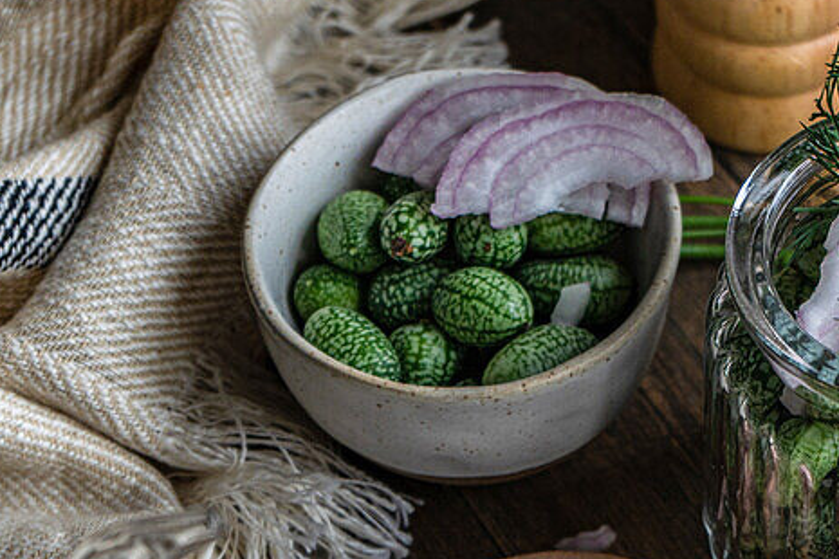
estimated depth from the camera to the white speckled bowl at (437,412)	65.7 cm
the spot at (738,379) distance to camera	64.3 cm
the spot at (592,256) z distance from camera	70.0 cm
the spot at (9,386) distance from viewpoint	67.8 cm
